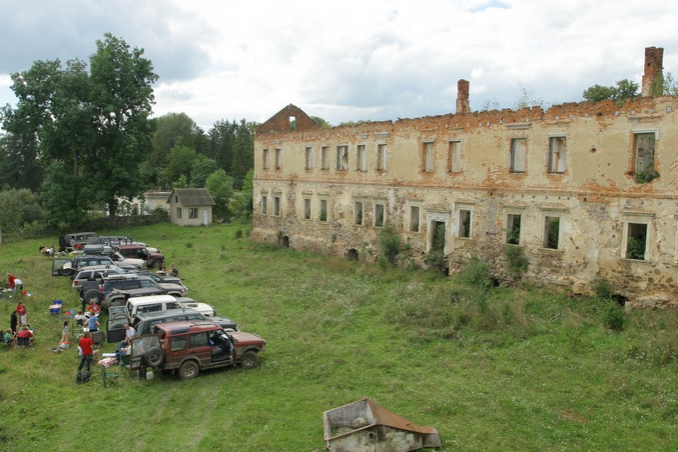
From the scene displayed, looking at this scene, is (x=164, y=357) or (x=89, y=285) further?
(x=89, y=285)

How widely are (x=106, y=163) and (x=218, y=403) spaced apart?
40039 mm

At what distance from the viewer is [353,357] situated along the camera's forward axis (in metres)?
17.7

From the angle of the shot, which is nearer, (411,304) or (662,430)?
(662,430)

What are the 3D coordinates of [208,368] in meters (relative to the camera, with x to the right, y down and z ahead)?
(-3.88, 4.22, 16.56)

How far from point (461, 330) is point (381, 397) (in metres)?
6.44

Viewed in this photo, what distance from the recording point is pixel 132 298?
21617 mm

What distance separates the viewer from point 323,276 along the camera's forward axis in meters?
30.2

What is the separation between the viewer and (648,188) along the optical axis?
69.8 ft

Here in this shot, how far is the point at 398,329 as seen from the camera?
20.8 metres

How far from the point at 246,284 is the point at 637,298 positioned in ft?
59.0

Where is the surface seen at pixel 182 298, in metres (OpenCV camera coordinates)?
(-6.56, 3.03, 23.35)

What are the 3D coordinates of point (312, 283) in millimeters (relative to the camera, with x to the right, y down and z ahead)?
(-1371, 2910, 28481)

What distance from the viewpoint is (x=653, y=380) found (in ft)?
48.9

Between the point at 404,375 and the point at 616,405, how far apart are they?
541 centimetres

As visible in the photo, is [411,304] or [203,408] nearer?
[203,408]

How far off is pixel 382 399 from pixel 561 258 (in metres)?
13.0

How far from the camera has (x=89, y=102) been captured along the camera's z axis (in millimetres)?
48242

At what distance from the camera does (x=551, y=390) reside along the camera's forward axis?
1474 centimetres

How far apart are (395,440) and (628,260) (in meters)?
14.8

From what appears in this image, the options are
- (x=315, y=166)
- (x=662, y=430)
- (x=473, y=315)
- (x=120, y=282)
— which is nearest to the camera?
(x=662, y=430)

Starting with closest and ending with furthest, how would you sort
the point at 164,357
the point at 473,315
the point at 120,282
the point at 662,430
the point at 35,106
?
the point at 662,430 → the point at 164,357 → the point at 473,315 → the point at 120,282 → the point at 35,106

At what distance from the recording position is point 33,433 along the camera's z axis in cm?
1271
